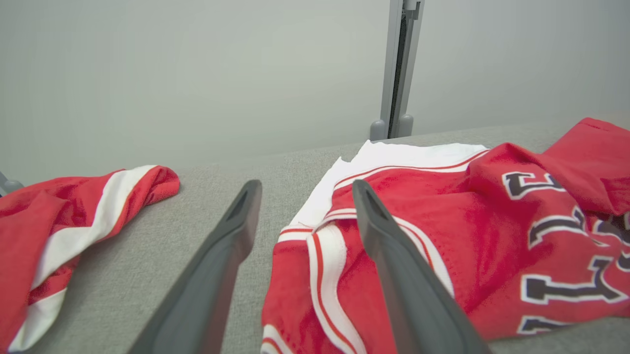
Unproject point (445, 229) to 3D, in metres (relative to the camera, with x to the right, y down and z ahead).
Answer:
(0.082, 0.027, 0.152)

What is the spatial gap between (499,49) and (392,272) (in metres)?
0.77

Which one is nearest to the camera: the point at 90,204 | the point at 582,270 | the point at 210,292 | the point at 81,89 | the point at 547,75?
the point at 210,292

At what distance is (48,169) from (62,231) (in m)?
0.65

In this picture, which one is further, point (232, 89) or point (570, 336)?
point (232, 89)

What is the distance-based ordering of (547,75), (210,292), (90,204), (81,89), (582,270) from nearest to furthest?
(210,292), (582,270), (90,204), (81,89), (547,75)

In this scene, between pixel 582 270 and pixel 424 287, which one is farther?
pixel 582 270

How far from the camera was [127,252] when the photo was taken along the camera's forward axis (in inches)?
8.35

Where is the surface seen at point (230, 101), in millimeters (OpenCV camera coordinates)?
(-205, -205, 571)

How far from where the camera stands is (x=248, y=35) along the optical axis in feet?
1.63

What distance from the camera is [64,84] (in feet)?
1.61

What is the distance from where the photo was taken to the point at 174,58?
19.75 inches

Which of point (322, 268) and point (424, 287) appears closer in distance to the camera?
point (424, 287)

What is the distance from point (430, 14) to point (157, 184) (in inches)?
24.88

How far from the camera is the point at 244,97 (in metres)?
0.57

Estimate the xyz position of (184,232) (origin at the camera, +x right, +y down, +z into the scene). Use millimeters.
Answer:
(-124, 42, 225)

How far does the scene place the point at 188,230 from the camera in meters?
0.23

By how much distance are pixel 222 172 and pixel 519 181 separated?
0.30 meters

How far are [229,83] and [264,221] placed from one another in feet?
1.46

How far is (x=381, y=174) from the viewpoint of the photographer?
0.21 meters

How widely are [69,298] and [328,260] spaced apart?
20.8 cm

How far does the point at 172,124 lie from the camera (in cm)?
58.2

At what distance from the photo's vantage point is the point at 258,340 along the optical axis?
14.6cm
